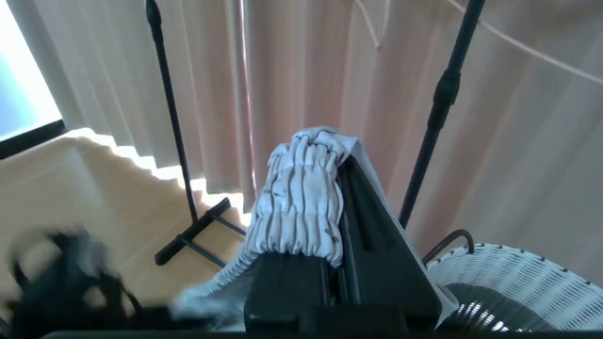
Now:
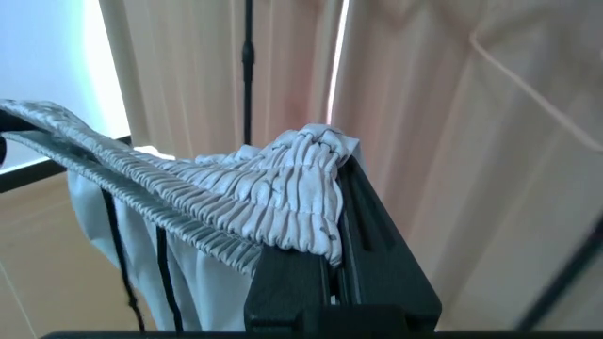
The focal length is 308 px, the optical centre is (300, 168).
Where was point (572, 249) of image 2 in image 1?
[450, 157]
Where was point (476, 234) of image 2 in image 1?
[382, 159]
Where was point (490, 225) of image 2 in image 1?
[391, 149]
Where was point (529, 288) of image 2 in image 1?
[426, 197]
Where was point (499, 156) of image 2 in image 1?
[386, 85]
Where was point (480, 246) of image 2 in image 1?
[388, 169]
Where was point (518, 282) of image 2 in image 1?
[418, 194]
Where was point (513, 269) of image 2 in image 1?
hidden
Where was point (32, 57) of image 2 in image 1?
out of view
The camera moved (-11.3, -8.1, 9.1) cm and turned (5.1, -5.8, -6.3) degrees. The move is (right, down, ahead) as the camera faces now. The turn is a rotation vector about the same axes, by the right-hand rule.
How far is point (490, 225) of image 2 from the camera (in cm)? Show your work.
Match in image 1: (391, 149)
Lens distortion: small
With the camera's turn undone = (391, 149) rotated by (-5.1, 5.8, 6.3) degrees = (426, 188)
Disparity in x = 426 - 490 = -64 px
Pixels from centre = 426 - 300 = 126 px
Depth = (focal length · move right - pixels from centre · move ahead) / disparity = (308 · (-11.3) - 126 · 9.1) / (-64) = (-3480.4 - 1146.6) / (-64) = -4627 / (-64) = 72.3 cm
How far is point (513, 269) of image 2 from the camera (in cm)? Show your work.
Match in image 1: hidden, so can't triangulate
Depth by eye ≈ 70.9 cm
